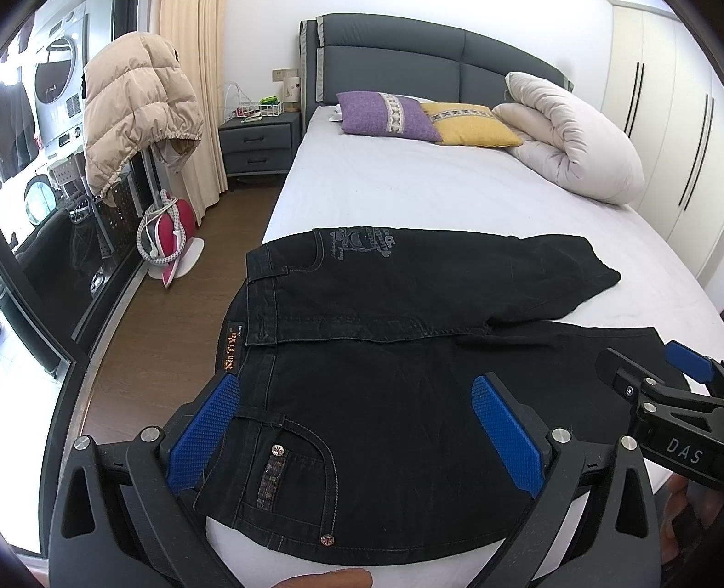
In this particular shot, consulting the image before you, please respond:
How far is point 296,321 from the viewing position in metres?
0.306

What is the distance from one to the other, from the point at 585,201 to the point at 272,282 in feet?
3.918

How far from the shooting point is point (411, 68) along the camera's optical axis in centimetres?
162.5

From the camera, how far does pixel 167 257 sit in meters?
1.095

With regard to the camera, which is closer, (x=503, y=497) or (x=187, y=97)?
(x=503, y=497)

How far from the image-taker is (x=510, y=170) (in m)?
0.956

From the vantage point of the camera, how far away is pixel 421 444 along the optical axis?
8.77 inches

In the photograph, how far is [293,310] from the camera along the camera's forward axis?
0.317m

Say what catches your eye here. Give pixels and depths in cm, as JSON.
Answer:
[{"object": "bed", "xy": [410, 195], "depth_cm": 64.9}]

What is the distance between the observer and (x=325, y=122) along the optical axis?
1248 millimetres

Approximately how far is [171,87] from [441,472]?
1.492m

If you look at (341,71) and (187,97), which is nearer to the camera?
(187,97)

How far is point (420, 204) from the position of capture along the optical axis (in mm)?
618

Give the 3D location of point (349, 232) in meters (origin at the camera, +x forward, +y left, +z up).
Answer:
(0.439, 0.020, 0.095)

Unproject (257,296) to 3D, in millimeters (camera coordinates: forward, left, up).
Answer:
(324, 123, -3)

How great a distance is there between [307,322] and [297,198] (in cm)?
38.4

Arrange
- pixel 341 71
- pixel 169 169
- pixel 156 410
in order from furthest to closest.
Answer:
1. pixel 341 71
2. pixel 169 169
3. pixel 156 410

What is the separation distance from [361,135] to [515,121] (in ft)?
3.041
